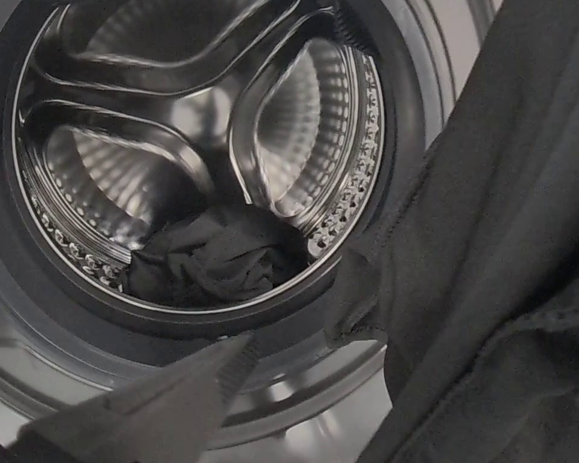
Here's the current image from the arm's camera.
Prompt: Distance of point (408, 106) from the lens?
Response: 20.0cm.

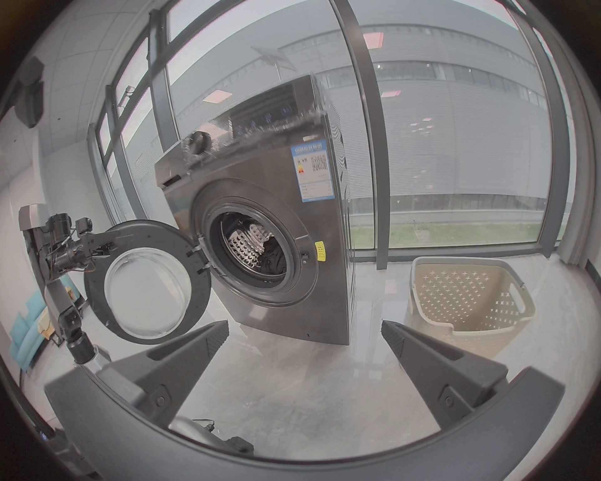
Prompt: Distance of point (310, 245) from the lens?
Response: 38.2cm.

